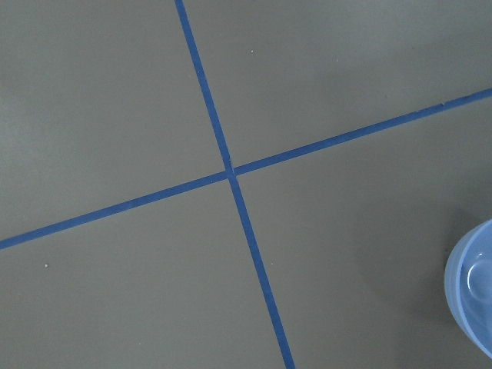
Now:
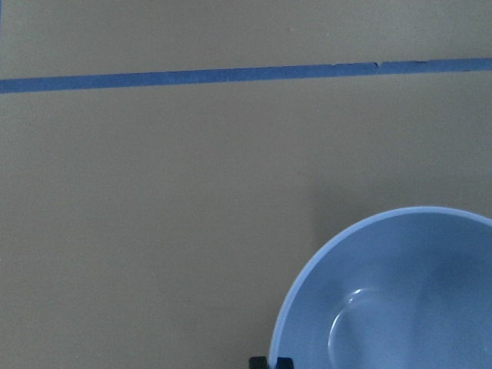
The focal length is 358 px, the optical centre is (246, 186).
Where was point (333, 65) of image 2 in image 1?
[418, 111]
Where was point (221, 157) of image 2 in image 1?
[370, 179]
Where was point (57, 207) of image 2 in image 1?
[291, 228]
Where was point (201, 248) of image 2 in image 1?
[374, 232]
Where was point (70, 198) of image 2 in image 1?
[296, 222]
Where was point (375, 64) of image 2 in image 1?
[441, 104]
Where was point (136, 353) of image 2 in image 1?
[357, 294]
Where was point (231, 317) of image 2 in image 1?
[400, 264]
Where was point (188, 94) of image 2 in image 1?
[341, 148]
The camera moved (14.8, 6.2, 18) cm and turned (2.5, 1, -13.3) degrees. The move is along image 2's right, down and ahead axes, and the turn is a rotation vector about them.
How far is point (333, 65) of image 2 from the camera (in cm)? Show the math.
In image 1: (418, 111)
Lens distortion: small
Without the rotation = (418, 111) rotated by (-2.5, -1, 13.3) degrees = (420, 168)
Disparity in y = 168 - 65 = 103 px
Pixels from centre = 168 - 186 = -18 px
Depth = (focal length × move down - pixels from centre × move ahead) / disparity = (358 × 6.2 - (-18) × 18) / 103 = (2219.6 - (-324)) / 103 = 2543.6 / 103 = 24.7 cm
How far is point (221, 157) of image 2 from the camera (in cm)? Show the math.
In image 1: (370, 179)
Lens distortion: small
Without the rotation = (370, 179) rotated by (-2.5, -1, 13.3) degrees = (360, 222)
Disparity in x = 360 - 221 = 139 px
Pixels from centre = 360 - 246 = 114 px
Depth = (focal length × move right - pixels from centre × move ahead) / disparity = (358 × 14.8 - 114 × 18) / 139 = (5298.4 - 2052) / 139 = 3246.4 / 139 = 23.4 cm
